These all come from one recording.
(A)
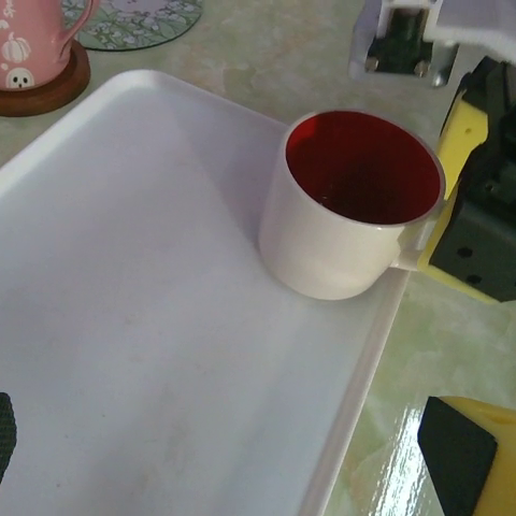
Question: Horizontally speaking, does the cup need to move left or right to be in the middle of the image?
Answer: left

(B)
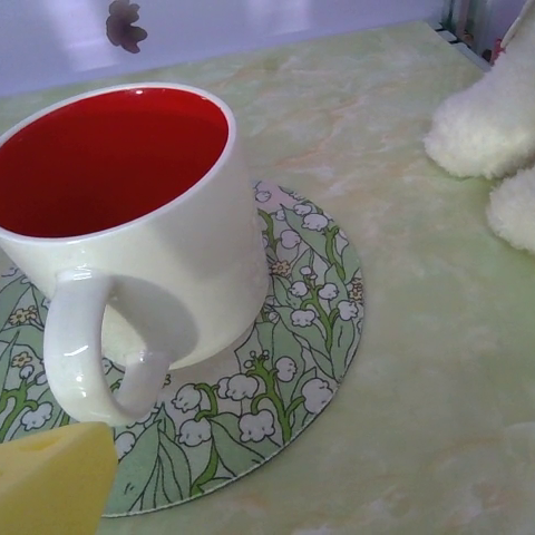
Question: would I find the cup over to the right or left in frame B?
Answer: left

